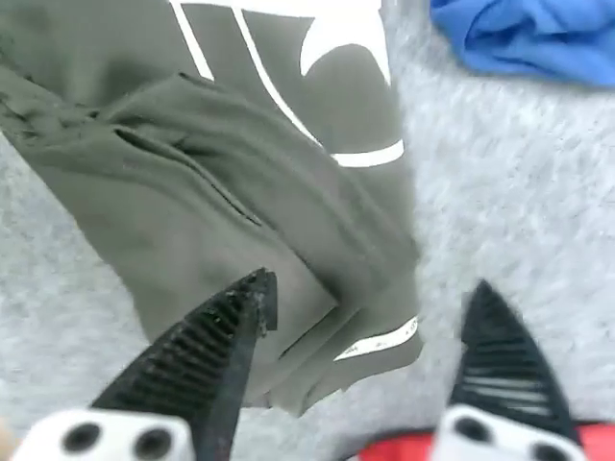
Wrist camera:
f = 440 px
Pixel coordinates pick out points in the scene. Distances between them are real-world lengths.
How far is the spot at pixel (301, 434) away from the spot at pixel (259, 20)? Approximately 20.2 cm.
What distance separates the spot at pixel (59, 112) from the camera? Approximately 15.7 cm.
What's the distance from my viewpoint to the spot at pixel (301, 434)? Approximately 23.6 cm.
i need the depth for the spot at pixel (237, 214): Approximately 16.5 cm.
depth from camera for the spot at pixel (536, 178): Approximately 17.7 cm.
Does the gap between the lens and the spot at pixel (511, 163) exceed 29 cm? No.
